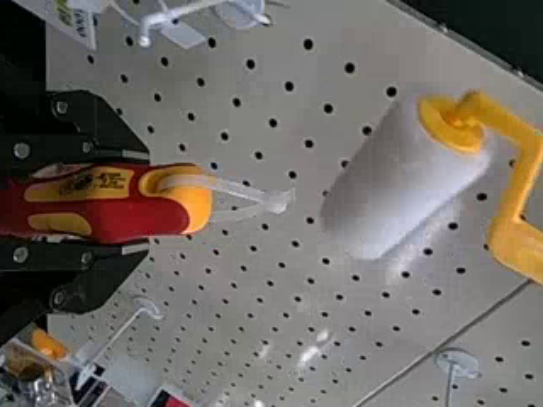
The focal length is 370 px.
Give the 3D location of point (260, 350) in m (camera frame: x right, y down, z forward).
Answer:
(-0.012, 0.162, 0.407)

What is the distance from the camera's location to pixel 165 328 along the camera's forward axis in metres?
0.453

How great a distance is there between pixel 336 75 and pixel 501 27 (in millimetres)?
96

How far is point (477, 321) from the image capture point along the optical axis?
0.285 meters

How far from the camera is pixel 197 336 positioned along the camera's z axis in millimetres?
437

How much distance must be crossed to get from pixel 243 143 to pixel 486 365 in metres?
0.280

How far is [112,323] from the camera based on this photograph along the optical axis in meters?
0.492

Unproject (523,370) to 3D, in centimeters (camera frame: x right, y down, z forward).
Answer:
(21.3, 14.1, 29.3)

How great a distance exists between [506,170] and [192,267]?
0.934 ft

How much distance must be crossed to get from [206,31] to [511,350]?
0.337 meters

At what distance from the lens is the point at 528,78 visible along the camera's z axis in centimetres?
19.7

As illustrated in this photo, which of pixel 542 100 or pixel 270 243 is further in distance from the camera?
pixel 270 243

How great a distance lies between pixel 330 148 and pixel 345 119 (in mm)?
24

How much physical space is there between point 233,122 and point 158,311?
0.883 feet

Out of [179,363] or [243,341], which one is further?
[179,363]

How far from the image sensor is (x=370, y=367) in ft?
1.180

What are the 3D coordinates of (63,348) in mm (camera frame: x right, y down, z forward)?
(-208, 146, 382)

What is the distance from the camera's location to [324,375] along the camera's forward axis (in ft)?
1.287

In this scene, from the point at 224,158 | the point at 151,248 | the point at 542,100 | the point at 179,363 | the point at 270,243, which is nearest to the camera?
the point at 542,100

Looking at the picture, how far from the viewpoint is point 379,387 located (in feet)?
1.224

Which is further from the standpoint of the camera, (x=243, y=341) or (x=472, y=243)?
(x=243, y=341)

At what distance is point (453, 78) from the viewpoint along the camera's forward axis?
0.203 m

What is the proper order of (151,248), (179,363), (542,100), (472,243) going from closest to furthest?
1. (542,100)
2. (472,243)
3. (151,248)
4. (179,363)
